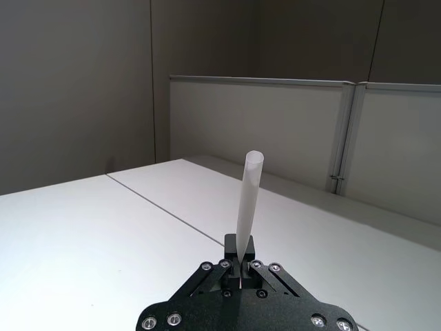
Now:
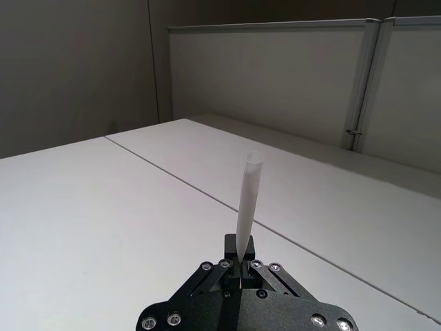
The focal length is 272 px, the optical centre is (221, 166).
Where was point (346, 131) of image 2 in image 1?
[330, 176]
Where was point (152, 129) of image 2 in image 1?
[151, 168]
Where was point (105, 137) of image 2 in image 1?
[107, 175]
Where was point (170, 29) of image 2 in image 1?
[172, 79]
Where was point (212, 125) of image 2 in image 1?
[207, 167]
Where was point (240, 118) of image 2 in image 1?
[233, 160]
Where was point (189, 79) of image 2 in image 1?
[186, 123]
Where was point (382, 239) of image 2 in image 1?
[360, 277]
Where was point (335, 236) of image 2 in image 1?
[318, 274]
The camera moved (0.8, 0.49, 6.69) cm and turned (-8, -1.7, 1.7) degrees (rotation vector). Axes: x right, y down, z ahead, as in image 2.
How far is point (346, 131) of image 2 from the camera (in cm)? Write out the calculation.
In image 1: (330, 176)
Lens distortion: small
Without the rotation = (330, 176) rotated by (8, 1.7, -1.7) degrees = (340, 134)
Disparity in x = 340 - 346 = -6 px, too small to triangulate
Depth by eye ≈ 85.1 cm
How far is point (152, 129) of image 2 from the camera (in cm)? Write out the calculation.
In image 1: (151, 168)
Lens distortion: small
Without the rotation = (151, 168) rotated by (8, 1.7, -1.7) degrees = (159, 132)
Disparity in x = 159 - 152 = 7 px, too small to triangulate
Depth by eye ≈ 98.9 cm
